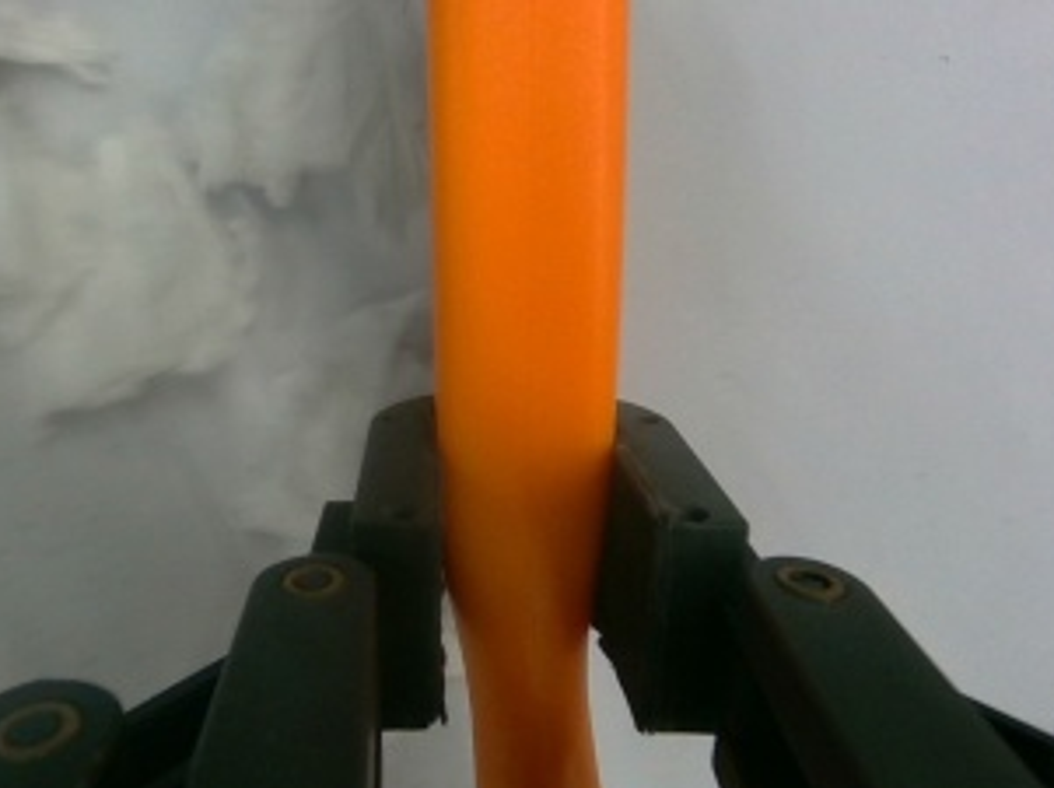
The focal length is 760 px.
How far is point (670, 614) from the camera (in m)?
0.077
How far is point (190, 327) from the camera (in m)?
0.137
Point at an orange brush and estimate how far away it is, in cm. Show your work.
Position in the image: (523, 264)
Endpoints: (435, 420), (614, 420)
Apparent span = 614 - 435 = 179 px
Physical span ≈ 2.1 cm
Distance from the camera = focal length * physical span / apparent span = 760 * 2.1 / 179 = 8.9 cm
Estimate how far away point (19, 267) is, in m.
0.136
